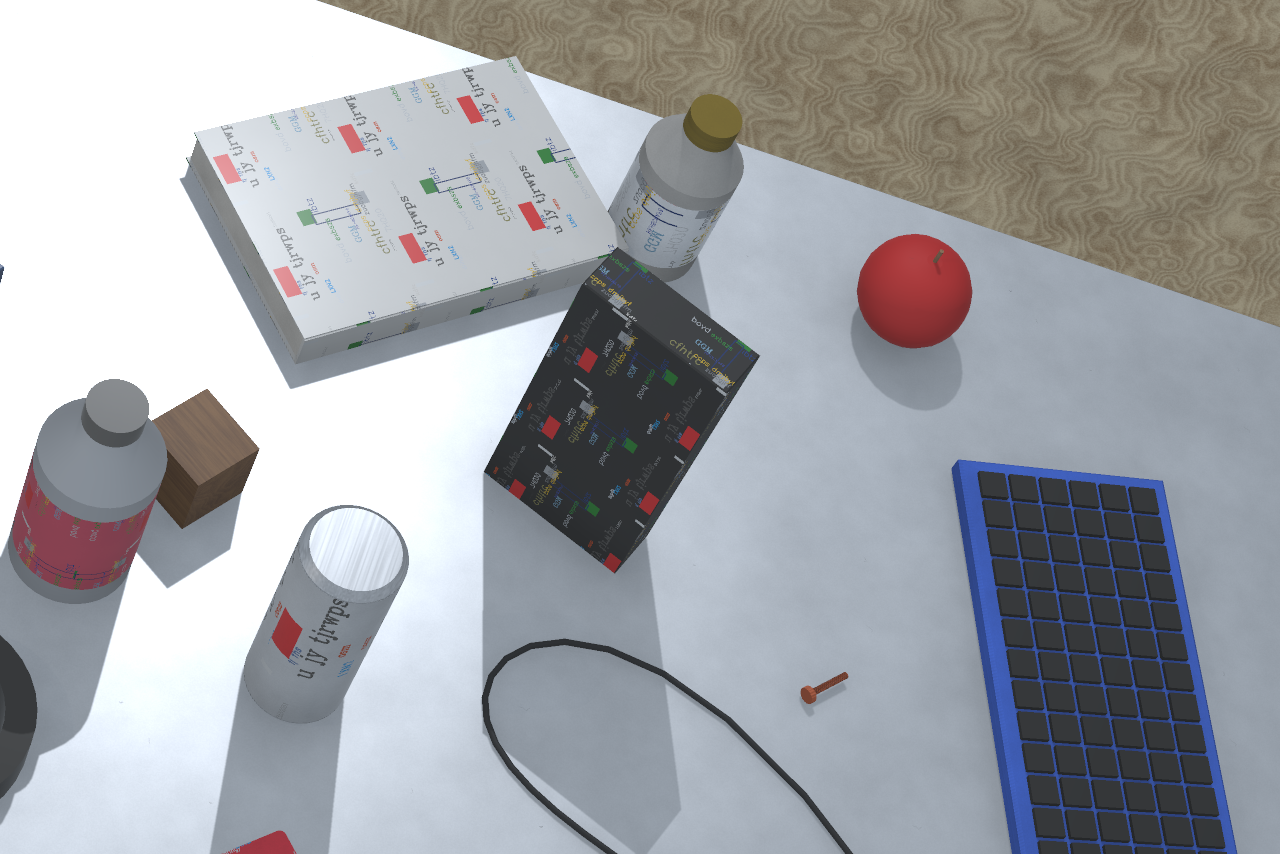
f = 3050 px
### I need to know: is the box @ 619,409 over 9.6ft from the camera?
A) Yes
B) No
B

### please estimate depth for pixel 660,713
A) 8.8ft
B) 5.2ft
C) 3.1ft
B

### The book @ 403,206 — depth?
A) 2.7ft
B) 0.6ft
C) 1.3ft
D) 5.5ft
D

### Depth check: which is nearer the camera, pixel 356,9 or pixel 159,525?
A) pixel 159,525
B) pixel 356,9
A

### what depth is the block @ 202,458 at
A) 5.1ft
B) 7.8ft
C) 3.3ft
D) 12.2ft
A

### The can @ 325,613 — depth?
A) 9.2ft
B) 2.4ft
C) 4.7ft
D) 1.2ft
C

